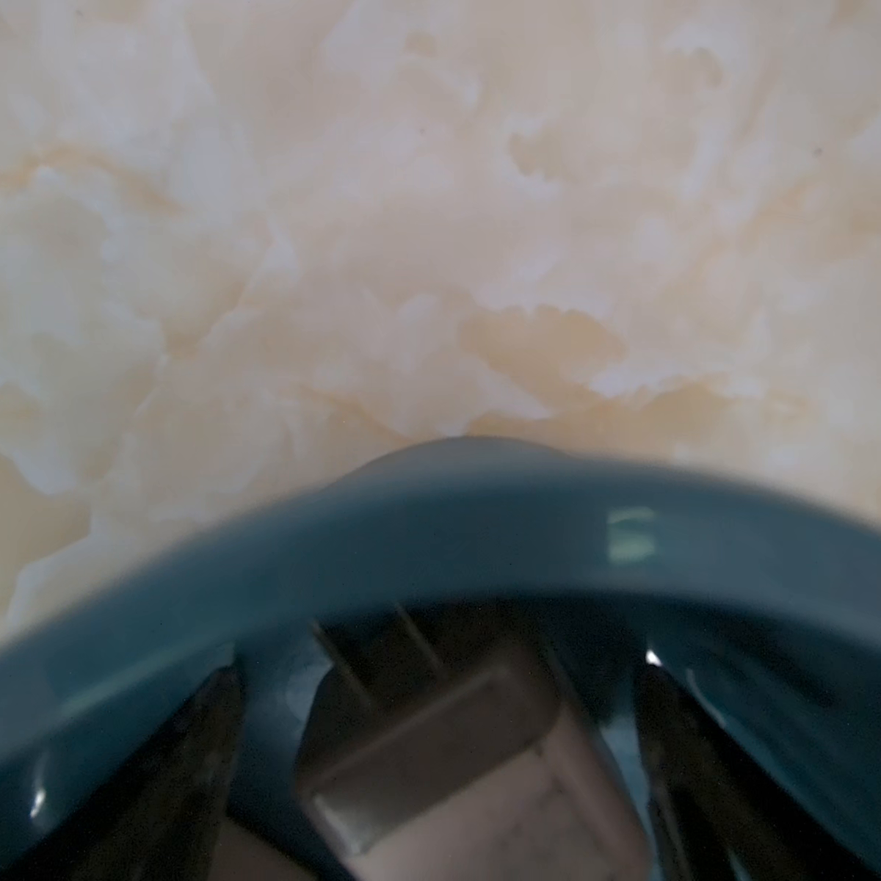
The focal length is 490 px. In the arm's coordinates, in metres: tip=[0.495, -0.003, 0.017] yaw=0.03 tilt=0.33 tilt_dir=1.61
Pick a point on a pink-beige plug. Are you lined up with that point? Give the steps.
Pink-beige plug: pixel (458, 762)
Spot straight below the gripper: (445, 713)
Gap right in the image ~ 0.002 m
Gap up in the image ~ 0.011 m (measured in the arm's xy plane; from this camera angle, the point appears below the landing spot)
Image right, in the arm's axes = (cos(yaw), sin(yaw)) = (cos(0.03), sin(0.03)) = (1.000, 0.030)
Image up, in the arm's axes = (-sin(yaw), cos(yaw)) = (-0.030, 1.000)
Move = gap right * image right + gap up * image up = 0.002 * (1.000, 0.030) + 0.011 * (-0.030, 1.000) = (0.002, 0.011) m
Target = tip + move = (0.495, -0.003) + (0.002, 0.011) = (0.497, 0.008) m
Distance to move = sqrt(0.002**2 + 0.011**2) = 0.011 m
Lined up (within 0.02 m)? 0.011 < 0.02, so yes
